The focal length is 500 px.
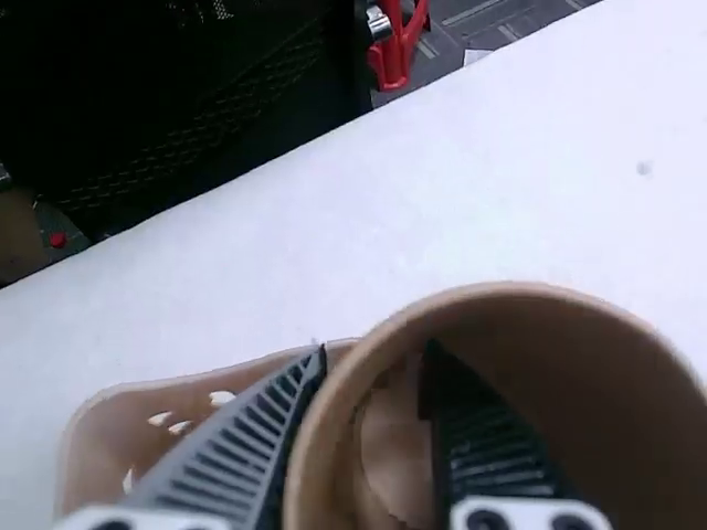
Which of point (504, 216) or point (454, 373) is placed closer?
point (454, 373)

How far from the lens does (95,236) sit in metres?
0.601

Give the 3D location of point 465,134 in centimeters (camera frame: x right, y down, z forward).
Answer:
(8.5, -9.9, 37.7)

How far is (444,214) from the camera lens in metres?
0.348

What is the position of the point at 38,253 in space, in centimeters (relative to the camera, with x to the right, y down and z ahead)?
(-72.0, -2.8, 114.6)

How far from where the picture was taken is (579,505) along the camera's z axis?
2.98 inches

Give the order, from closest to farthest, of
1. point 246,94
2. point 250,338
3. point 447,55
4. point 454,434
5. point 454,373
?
1. point 454,434
2. point 454,373
3. point 250,338
4. point 246,94
5. point 447,55

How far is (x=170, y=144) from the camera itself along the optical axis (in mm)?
543

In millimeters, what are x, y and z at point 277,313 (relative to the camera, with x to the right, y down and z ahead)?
(-49, 31, 327)

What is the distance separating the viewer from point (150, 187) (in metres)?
0.569

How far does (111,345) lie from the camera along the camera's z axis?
1.078 feet

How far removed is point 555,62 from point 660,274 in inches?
7.53

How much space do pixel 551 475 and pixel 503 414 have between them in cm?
1.7

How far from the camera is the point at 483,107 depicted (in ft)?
1.269

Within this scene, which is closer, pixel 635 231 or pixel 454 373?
pixel 454 373

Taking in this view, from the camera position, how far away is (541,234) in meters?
0.333

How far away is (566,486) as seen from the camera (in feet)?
0.270

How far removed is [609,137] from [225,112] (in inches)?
15.17

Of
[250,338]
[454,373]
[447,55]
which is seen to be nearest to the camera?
[454,373]

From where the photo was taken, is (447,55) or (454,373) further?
(447,55)

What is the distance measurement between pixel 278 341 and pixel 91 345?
0.126 meters

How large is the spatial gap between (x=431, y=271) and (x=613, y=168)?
0.493 ft

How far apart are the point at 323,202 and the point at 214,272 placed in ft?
0.299
